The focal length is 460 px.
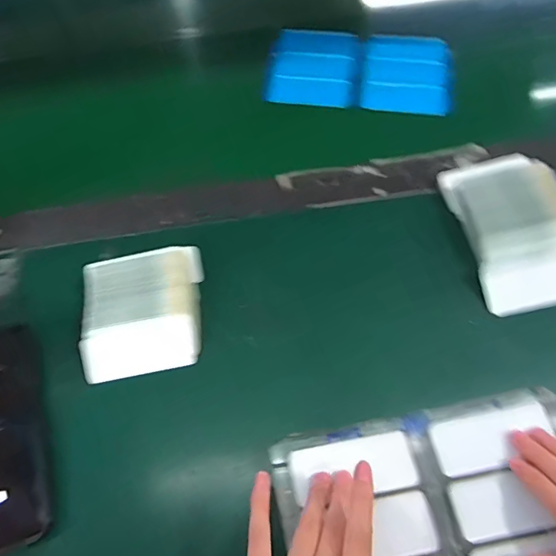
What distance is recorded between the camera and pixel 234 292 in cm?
39.0

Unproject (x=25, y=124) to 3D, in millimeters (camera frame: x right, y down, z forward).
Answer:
(-275, -167, 499)

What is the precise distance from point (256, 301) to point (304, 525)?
180mm

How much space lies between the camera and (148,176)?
0.56 meters

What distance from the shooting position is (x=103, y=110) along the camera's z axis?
0.54 m

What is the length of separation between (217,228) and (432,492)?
274mm

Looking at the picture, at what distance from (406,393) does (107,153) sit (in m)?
0.42

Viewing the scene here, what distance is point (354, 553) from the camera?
0.24m

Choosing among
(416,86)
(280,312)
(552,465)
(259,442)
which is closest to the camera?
(552,465)

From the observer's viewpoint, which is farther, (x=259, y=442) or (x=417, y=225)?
(x=417, y=225)

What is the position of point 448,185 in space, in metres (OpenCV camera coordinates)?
(0.155, -0.083, 0.425)

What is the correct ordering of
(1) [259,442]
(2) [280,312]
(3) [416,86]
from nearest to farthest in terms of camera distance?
(1) [259,442] < (2) [280,312] < (3) [416,86]

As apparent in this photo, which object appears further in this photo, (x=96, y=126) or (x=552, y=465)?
(x=96, y=126)

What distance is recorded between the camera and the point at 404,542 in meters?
0.28

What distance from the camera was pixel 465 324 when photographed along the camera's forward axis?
37.5 centimetres

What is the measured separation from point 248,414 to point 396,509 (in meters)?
0.13

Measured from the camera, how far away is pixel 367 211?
41.6cm

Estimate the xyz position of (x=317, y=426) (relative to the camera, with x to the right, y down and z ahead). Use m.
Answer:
(0.032, 0.118, 0.357)

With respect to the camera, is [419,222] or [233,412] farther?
[419,222]

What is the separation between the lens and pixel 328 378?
1.220 feet

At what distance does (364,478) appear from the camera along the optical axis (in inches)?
10.32

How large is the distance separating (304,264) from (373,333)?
0.08 metres

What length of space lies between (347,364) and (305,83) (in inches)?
12.63
